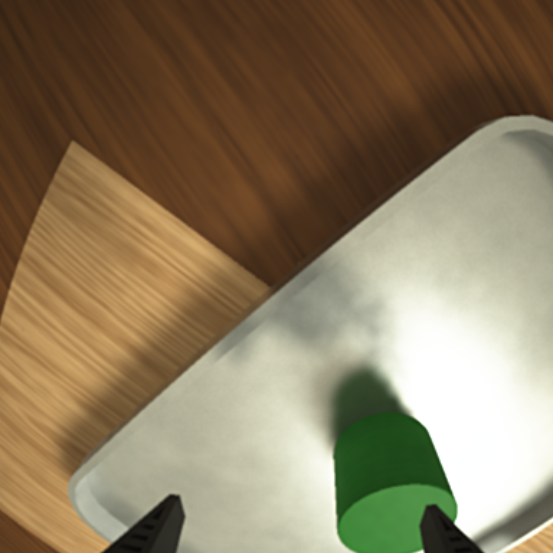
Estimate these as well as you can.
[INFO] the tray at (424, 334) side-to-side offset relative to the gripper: 46 millimetres right.
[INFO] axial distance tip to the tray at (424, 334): 56 millimetres.
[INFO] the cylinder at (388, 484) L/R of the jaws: Right.
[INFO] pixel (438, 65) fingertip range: 162 millimetres.
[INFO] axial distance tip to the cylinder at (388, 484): 13 millimetres.
